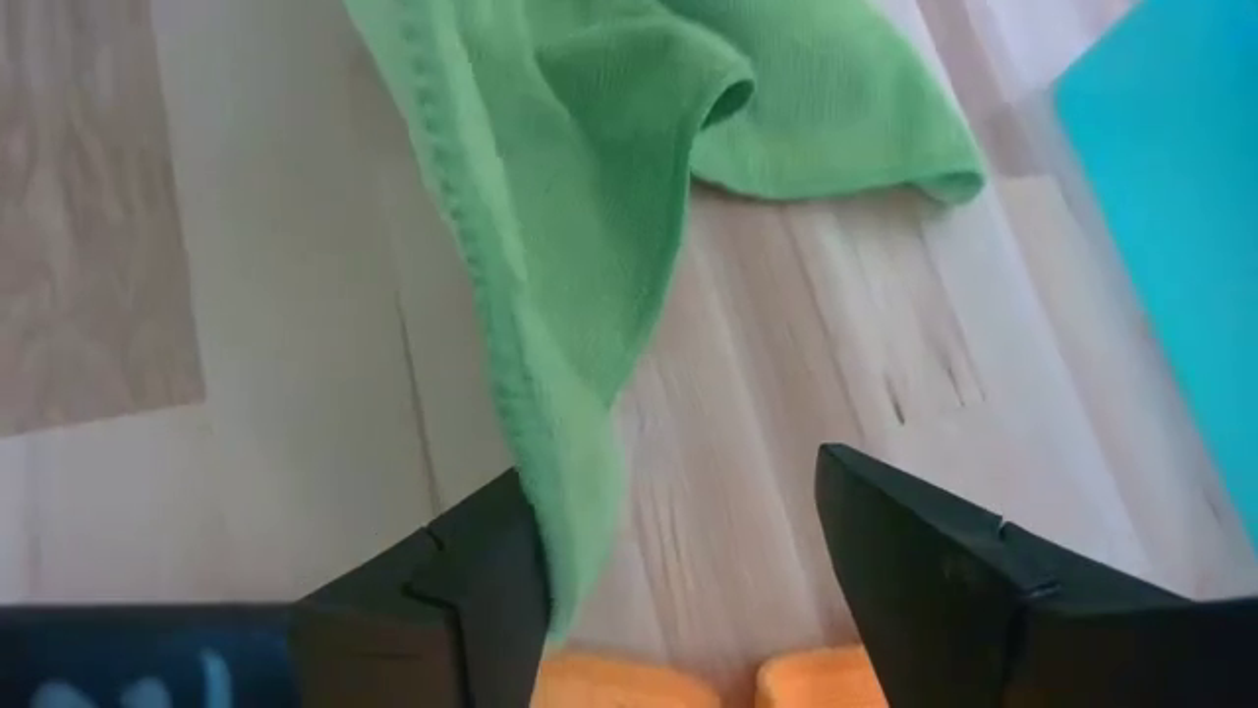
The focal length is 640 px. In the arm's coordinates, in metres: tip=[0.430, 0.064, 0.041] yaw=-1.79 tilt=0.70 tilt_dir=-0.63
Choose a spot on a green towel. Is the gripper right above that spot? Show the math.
Green towel: pixel (574, 99)
Where the gripper would land: (605, 487)
Offset right in the picture ≈ -0.013 m
Offset up in the picture ≈ 0.102 m
Picture right, in the arm's axes = (cos(yaw), sin(yaw)) = (cos(-1.79), sin(-1.79)) = (-0.217, -0.976)
Picture up, in the arm's axes = (-sin(yaw), cos(yaw)) = (0.976, -0.217)
Move = offset right × picture right + offset up × picture up = -0.013 × (-0.217, -0.976) + 0.102 × (0.976, -0.217) = (0.102, -0.009) m
Target = tip + move = (0.430, 0.064) + (0.102, -0.009) = (0.532, 0.055) m
Length of the move = √(0.102² + (-0.009)²) = 0.102 m
Lined up (within 0.02 m)? 0.102 ≥ 0.02, so no
